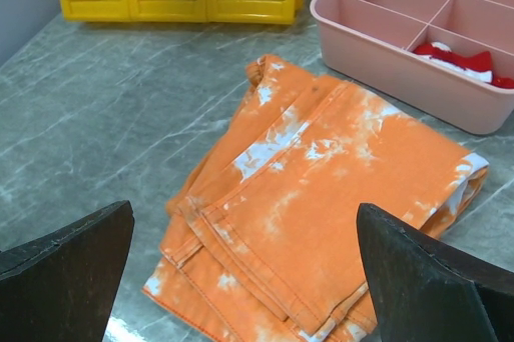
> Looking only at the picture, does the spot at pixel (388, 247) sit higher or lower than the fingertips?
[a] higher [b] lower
b
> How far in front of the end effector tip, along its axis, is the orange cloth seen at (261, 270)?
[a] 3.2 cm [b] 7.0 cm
b
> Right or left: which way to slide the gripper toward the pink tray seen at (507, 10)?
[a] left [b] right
b
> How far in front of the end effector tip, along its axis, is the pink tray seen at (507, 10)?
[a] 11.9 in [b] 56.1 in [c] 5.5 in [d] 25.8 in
a
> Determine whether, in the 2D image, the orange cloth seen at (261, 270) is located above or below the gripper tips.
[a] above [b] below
b
